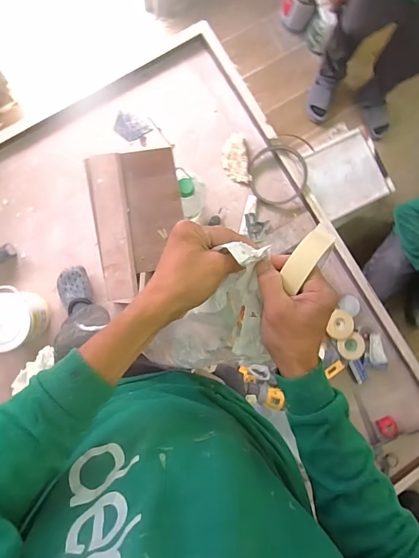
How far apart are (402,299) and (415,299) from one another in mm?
136

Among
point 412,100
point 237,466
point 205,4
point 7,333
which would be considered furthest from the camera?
point 412,100

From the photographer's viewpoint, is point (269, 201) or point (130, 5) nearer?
point (269, 201)

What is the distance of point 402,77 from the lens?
146.8cm

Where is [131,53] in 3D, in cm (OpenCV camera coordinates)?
(-38.2, -109.9, 175.3)

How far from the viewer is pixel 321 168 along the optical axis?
1.438 m

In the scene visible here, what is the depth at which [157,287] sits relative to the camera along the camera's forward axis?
1.097ft

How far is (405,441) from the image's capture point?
1.463m

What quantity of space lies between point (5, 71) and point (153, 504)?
2013 mm

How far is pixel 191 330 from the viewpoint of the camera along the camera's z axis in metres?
0.490

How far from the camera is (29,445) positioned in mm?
286

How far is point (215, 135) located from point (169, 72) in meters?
0.300

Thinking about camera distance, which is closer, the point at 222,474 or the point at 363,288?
the point at 222,474

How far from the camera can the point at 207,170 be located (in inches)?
54.88

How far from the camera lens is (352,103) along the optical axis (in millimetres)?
1735

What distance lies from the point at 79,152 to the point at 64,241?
0.335m

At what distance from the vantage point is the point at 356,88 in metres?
1.697

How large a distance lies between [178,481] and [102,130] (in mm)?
1324

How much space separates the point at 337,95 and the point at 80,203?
4.282 ft

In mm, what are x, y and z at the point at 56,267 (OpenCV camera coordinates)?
(-564, -42, 1363)

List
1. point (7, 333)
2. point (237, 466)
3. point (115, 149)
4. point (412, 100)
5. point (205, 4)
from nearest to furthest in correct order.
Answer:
point (237, 466) < point (7, 333) < point (115, 149) < point (205, 4) < point (412, 100)

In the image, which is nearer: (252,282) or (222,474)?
(222,474)

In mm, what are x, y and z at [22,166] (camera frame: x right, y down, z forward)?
(-695, -419, 1350)
